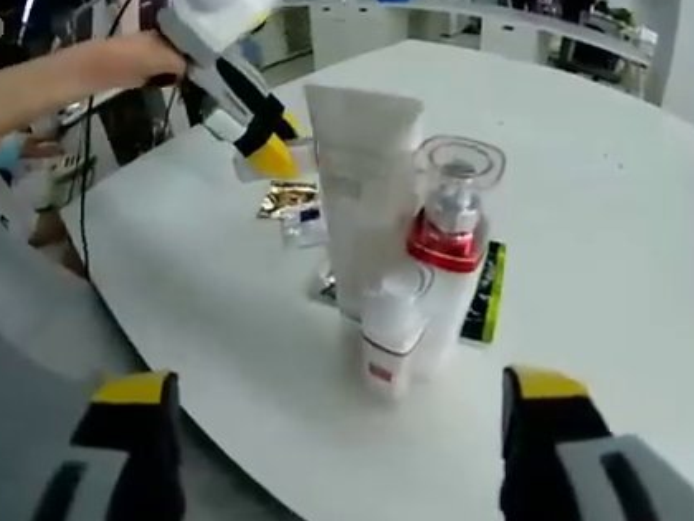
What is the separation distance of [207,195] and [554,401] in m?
0.426

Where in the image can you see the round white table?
(676, 255)

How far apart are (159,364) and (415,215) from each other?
0.770ft

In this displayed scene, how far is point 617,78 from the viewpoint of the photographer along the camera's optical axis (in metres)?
1.828

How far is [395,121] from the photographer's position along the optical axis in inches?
5.32

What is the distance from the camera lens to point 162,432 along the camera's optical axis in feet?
0.243

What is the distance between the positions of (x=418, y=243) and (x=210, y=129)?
186 mm

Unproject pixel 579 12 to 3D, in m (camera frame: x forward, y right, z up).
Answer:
(2.080, 2.228, 2.229)

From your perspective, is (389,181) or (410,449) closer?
(389,181)

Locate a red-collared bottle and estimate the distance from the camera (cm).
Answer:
(450, 229), 14.8 cm

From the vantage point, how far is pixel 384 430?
0.699 feet

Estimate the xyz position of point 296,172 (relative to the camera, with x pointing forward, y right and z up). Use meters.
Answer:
(0.296, -0.044, 0.076)

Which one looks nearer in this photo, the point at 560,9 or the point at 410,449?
the point at 410,449

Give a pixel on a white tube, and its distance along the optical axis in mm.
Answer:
(367, 195), 164 mm

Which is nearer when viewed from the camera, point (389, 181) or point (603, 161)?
point (389, 181)

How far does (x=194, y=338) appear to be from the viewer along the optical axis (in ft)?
0.884

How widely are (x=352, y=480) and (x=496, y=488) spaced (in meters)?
0.093

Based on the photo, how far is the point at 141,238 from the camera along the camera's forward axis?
0.362 metres

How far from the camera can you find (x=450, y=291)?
16.3 cm

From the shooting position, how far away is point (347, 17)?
2.235m
